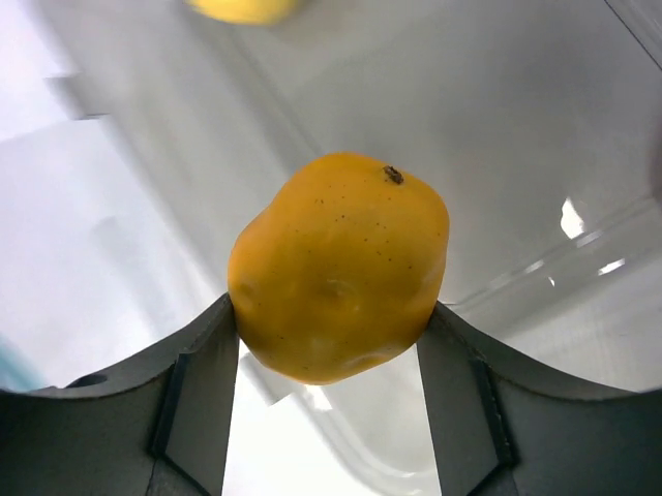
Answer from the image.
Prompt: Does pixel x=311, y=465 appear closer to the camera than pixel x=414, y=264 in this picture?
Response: no

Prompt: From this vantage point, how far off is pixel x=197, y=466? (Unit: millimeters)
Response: 92

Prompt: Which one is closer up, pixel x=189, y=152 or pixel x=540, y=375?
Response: pixel x=540, y=375

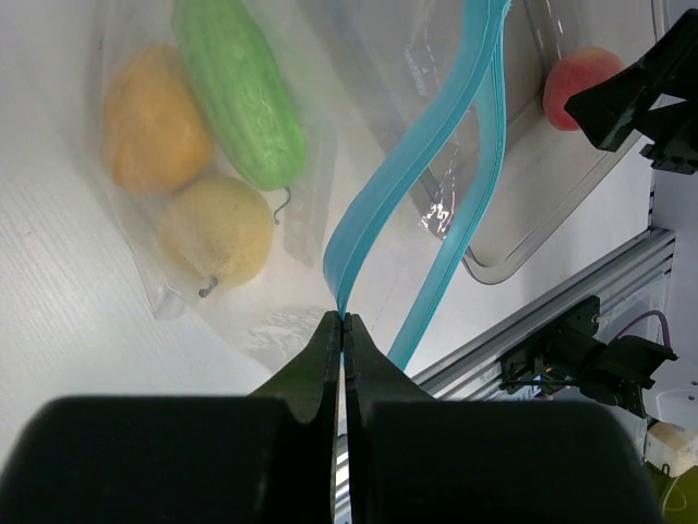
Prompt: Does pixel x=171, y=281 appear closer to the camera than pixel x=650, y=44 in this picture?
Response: yes

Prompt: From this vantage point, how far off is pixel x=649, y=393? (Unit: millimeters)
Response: 470

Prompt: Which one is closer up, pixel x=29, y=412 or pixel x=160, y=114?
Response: pixel x=160, y=114

